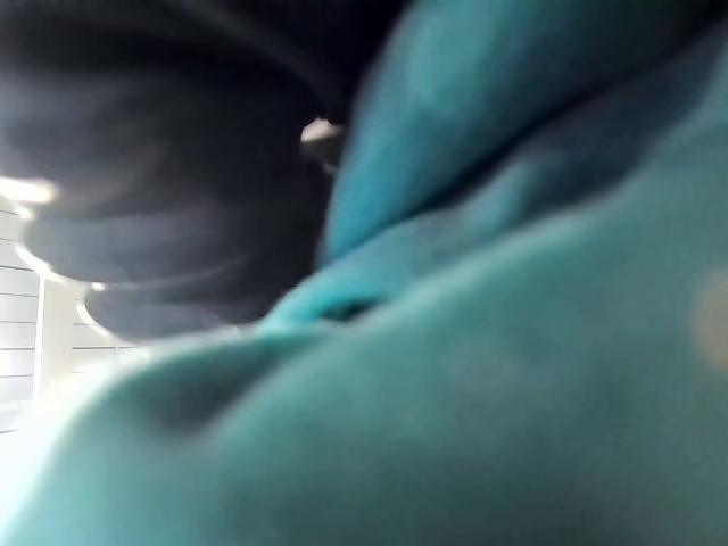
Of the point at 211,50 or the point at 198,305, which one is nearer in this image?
the point at 211,50

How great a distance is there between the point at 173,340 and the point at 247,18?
6.0 cm

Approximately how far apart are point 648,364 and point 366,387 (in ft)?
0.101

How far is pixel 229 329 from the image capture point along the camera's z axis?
2.92 inches

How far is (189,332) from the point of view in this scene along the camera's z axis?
7.4 cm

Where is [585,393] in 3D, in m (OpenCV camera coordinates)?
(0.023, 0.010, 0.034)

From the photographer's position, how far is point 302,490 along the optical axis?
39 mm

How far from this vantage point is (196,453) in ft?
0.151

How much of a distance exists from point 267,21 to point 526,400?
56mm

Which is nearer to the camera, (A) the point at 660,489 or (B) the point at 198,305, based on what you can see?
(A) the point at 660,489

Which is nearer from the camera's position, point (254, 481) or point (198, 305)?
point (254, 481)

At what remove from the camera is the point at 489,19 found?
4.2 cm

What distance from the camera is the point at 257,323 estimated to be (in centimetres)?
7.3

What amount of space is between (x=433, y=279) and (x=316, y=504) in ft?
0.095

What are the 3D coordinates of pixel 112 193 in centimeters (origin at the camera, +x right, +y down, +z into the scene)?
(-4.0, -1.5, 5.6)

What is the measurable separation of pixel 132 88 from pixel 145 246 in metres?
0.026

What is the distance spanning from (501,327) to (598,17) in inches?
1.57

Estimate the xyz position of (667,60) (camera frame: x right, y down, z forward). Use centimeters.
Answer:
(3.7, -2.7, 4.0)

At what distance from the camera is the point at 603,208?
0.122ft

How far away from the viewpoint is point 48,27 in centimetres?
4.5

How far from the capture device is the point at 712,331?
34 millimetres
